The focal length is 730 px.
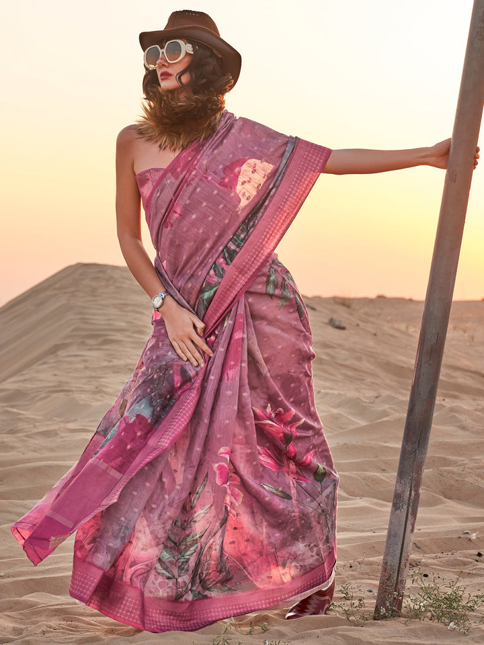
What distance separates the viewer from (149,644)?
7.29ft

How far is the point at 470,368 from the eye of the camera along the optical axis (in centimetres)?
1098

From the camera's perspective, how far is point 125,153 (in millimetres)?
2727

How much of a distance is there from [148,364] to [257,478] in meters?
0.56

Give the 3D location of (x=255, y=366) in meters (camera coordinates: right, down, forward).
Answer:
(0.05, 0.16, 2.64)

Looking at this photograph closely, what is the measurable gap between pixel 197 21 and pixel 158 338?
120cm

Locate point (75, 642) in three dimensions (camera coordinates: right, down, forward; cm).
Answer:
(-55, 106, 240)

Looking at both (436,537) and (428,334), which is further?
(436,537)

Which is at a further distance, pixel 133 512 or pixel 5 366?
pixel 5 366

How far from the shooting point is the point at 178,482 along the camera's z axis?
96.4 inches

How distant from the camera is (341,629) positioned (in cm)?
239

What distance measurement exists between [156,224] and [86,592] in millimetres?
1311

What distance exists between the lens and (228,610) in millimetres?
2412

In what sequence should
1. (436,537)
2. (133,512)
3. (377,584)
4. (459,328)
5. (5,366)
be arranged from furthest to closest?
(459,328) > (5,366) > (436,537) > (377,584) > (133,512)

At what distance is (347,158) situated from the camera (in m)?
2.59

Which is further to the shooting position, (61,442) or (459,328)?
(459,328)

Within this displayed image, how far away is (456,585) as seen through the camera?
9.55ft

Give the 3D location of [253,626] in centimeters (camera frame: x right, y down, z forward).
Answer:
(4, 106, 254)

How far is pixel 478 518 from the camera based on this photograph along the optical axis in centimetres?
399

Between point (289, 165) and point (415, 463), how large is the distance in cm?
116

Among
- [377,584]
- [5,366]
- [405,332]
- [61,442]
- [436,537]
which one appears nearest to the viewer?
[377,584]

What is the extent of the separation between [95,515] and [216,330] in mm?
764

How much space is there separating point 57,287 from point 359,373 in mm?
6438
